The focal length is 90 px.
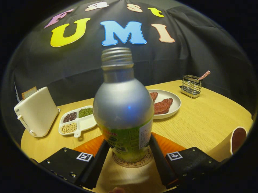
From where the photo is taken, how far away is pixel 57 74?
398 mm

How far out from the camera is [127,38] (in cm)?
49.3

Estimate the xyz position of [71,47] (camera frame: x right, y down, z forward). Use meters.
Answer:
(-0.356, -0.354, 0.375)

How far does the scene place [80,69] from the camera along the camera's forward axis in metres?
0.451

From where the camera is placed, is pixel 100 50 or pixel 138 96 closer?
pixel 138 96

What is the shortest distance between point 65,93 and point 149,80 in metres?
0.616

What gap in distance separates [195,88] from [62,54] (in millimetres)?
813

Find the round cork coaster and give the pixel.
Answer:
(130, 162)

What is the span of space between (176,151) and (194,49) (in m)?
0.948

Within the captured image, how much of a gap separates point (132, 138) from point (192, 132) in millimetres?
202

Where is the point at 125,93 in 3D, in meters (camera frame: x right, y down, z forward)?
(-0.003, -0.003, 0.069)

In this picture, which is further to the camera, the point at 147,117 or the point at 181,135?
the point at 181,135

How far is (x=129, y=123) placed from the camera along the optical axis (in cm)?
6.6

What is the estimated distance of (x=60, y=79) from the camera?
416mm

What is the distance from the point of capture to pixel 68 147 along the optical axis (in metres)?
0.153

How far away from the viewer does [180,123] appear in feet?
0.697

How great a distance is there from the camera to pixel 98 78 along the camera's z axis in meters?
0.510

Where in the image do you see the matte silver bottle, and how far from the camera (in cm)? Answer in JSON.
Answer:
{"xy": [123, 107], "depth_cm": 6.5}

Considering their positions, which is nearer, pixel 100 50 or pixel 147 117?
pixel 147 117
